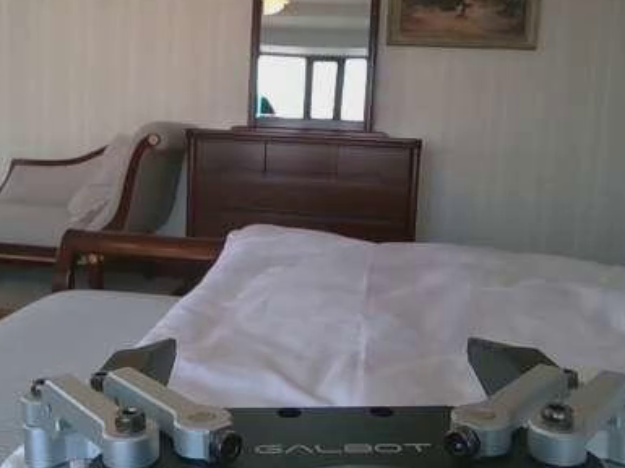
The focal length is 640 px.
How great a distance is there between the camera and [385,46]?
343.7 cm

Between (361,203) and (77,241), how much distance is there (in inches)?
64.90

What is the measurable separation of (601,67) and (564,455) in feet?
12.081

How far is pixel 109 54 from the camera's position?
353.8cm

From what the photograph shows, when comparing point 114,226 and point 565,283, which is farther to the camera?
point 114,226

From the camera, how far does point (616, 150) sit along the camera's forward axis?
11.303ft

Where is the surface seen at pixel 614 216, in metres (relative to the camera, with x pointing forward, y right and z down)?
(3.496, 1.622, -0.095)

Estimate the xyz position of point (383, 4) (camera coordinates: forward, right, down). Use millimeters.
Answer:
(3398, 381, -1236)

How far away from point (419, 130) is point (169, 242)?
6.943 feet

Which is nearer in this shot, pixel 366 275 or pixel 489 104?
pixel 366 275

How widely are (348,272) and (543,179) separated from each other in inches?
103.26

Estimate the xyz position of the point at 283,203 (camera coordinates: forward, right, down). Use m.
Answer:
(3.133, -0.146, -0.149)

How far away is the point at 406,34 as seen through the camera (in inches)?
134.52

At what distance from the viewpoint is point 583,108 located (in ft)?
11.235

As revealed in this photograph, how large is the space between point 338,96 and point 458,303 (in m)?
2.575

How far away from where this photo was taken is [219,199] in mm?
3149

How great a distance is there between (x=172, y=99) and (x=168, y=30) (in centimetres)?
38.8

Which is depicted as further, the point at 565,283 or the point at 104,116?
the point at 104,116

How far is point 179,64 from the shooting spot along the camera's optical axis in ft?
11.554

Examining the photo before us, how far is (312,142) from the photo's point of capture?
3.087m

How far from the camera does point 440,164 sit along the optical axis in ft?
11.547

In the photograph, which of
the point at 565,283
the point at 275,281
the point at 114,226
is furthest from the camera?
the point at 114,226

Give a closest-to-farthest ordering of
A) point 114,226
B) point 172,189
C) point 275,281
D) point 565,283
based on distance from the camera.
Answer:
1. point 275,281
2. point 565,283
3. point 114,226
4. point 172,189
